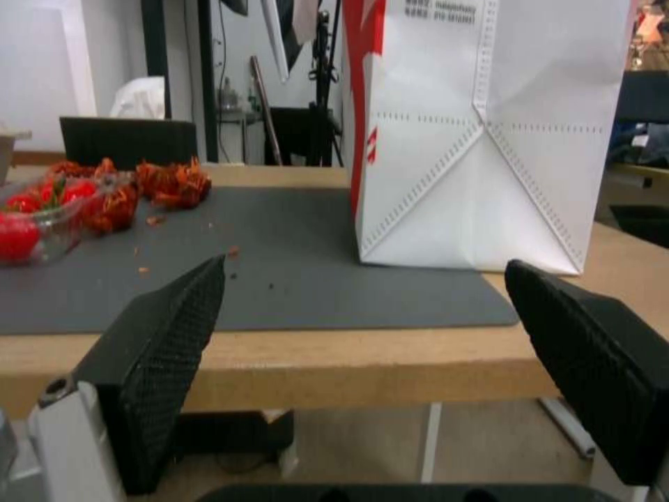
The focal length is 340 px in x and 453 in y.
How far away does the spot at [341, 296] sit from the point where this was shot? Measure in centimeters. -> ~24.6 cm
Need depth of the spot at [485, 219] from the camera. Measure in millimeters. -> ~282 mm
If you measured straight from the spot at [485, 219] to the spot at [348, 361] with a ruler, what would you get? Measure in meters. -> ~0.167 m
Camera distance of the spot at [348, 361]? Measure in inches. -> ~7.3 in
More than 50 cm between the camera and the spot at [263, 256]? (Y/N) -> N
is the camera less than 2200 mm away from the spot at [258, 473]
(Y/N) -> Y
